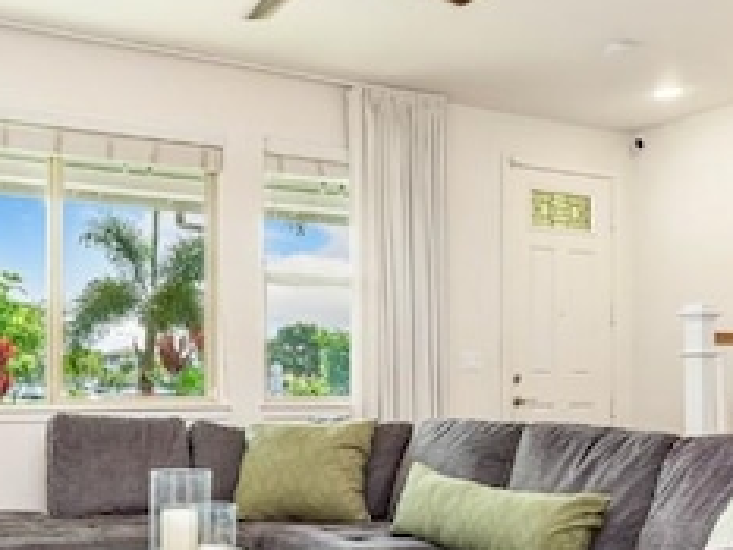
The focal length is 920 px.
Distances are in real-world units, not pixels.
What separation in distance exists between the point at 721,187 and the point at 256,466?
364cm

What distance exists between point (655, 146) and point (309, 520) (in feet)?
12.8

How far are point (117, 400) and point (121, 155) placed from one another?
123cm

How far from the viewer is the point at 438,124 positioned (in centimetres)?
562

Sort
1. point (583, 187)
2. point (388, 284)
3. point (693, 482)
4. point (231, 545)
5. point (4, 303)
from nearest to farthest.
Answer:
point (231, 545), point (693, 482), point (4, 303), point (388, 284), point (583, 187)

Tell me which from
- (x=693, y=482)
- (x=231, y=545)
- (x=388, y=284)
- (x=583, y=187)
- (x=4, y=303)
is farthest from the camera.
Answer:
(x=583, y=187)

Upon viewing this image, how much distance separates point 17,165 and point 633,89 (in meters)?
3.52

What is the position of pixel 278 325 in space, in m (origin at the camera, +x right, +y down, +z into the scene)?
(-0.51, 0.29, 5.05)

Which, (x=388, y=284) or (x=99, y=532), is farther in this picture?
(x=388, y=284)

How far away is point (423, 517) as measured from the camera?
3.41 meters

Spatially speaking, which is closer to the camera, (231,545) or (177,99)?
(231,545)

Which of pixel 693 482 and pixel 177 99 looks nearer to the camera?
pixel 693 482

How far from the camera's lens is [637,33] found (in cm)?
485

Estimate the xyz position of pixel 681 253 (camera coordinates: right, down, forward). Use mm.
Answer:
(1954, -96, 6344)

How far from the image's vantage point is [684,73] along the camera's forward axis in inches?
217

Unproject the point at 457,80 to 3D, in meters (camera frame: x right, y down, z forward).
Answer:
(0.46, -1.06, 5.44)

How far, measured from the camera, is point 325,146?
5234 millimetres

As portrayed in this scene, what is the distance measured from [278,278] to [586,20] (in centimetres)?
194

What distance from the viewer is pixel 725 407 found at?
4917 mm

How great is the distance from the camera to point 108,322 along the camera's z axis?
4510 mm

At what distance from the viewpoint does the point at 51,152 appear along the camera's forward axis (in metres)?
4.31

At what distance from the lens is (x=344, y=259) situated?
5.34m

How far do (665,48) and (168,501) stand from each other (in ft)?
12.1
